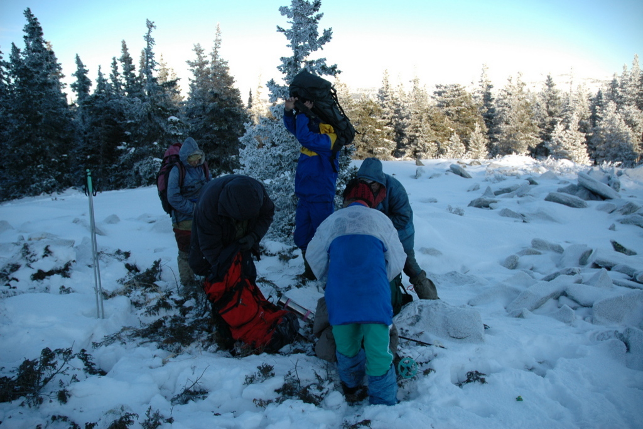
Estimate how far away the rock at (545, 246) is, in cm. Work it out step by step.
Opposite edges: (531, 243), (563, 248)
Real size ≈ 36.5 cm
Apparent size = sqrt((563 - 531)^2 + (248 - 243)^2) = 32 px
Focal length ≈ 480 px
Depth = focal length * real size / apparent size = 480 * 36.5 / 32 = 547.5 cm
